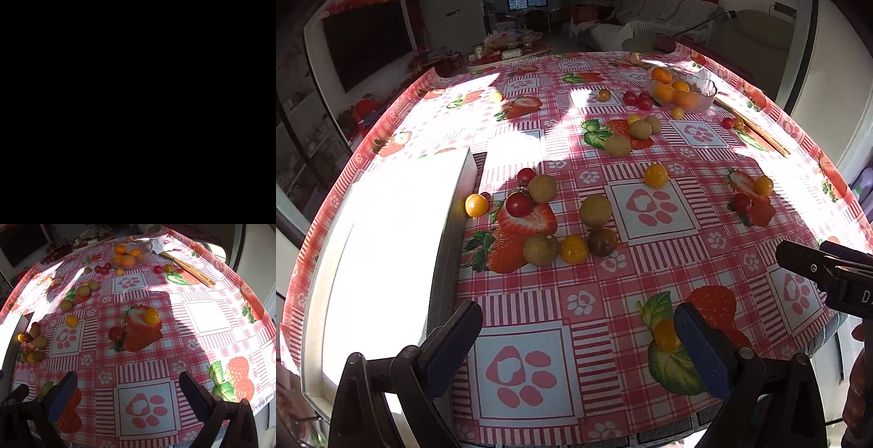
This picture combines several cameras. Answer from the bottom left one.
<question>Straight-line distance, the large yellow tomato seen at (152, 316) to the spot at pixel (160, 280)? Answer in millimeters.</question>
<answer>118mm</answer>
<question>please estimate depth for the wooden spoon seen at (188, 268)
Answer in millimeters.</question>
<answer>246mm</answer>
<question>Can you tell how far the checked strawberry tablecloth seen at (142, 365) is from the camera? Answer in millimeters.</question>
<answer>150mm</answer>
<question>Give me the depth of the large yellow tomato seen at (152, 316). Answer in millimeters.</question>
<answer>167mm</answer>
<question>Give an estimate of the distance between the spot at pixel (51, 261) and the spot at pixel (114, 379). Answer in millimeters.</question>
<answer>3410mm</answer>
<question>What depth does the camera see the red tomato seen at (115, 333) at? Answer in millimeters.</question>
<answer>161mm</answer>
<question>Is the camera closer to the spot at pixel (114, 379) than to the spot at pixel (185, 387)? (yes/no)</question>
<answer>no</answer>
